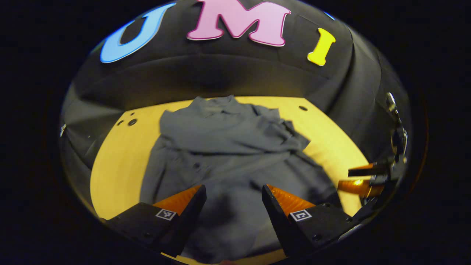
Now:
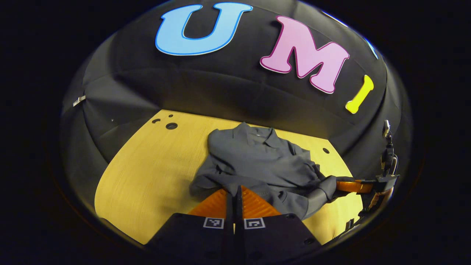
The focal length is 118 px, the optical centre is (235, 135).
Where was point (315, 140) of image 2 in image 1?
[288, 100]
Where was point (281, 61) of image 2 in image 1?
[210, 29]
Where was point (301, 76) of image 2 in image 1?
[237, 36]
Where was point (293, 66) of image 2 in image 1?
[224, 29]
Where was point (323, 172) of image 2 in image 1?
[301, 129]
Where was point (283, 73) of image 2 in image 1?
[215, 38]
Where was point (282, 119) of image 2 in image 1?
[241, 84]
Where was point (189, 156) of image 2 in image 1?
[146, 144]
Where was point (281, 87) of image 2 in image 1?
[220, 51]
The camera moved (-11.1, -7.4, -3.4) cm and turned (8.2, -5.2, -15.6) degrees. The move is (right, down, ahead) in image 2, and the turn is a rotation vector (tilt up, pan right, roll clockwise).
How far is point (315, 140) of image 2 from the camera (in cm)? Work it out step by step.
In image 1: (288, 100)
Lens distortion: too large to triangulate
Estimated depth ≈ 56.3 cm
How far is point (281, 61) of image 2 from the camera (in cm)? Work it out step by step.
In image 1: (210, 29)
Lens distortion: too large to triangulate
Estimated depth ≈ 29.6 cm
